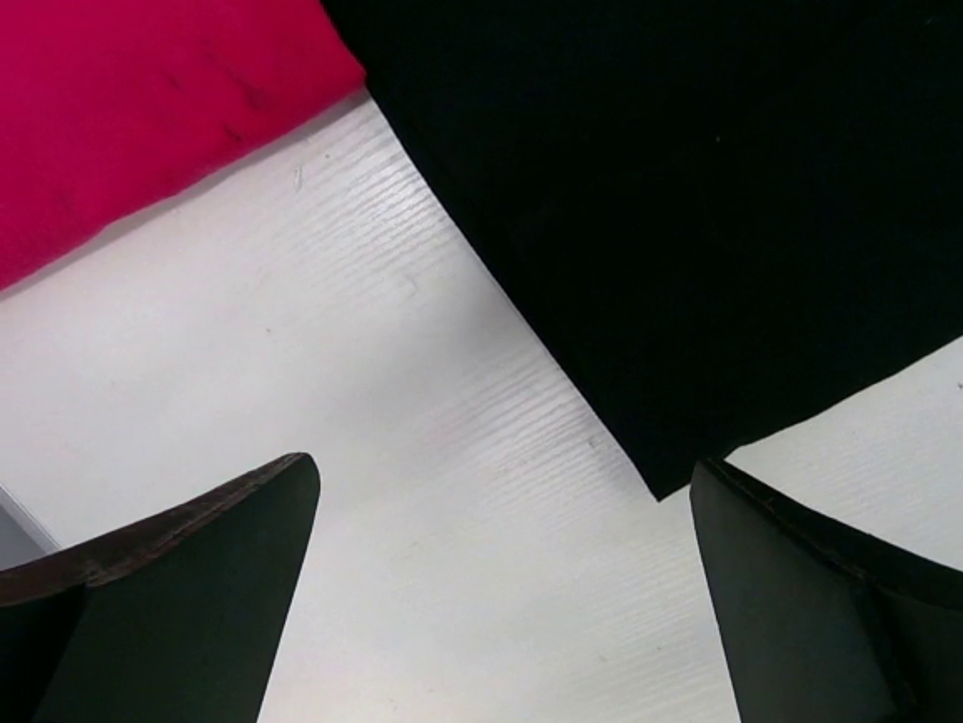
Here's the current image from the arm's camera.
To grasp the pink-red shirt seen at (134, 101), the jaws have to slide left.
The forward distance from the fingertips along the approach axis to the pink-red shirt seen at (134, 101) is 10.4 centimetres.
